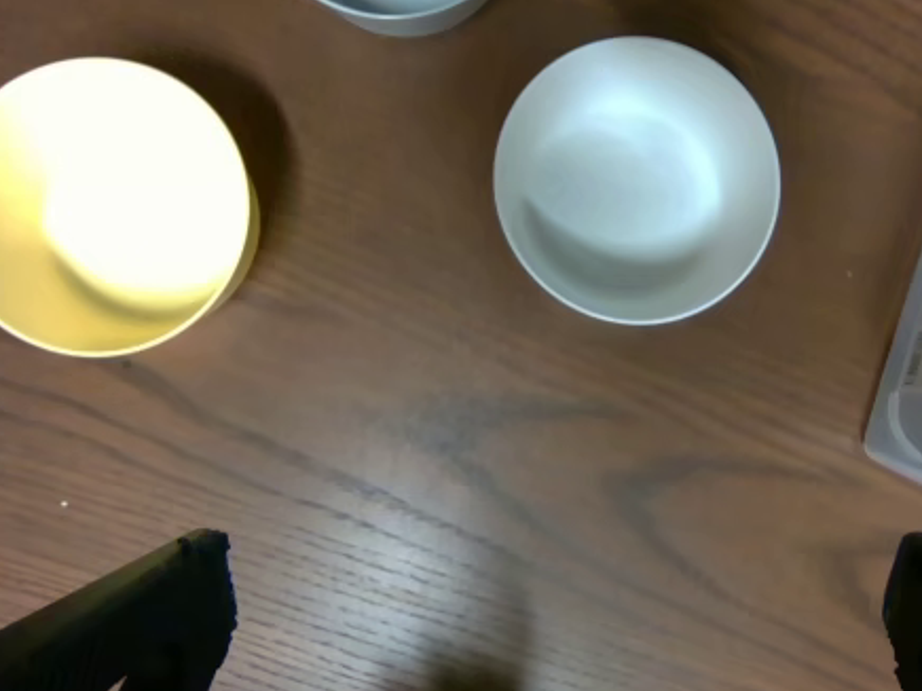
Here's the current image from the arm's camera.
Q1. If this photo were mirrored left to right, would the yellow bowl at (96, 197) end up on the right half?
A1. yes

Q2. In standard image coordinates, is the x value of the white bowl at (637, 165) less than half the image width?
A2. no

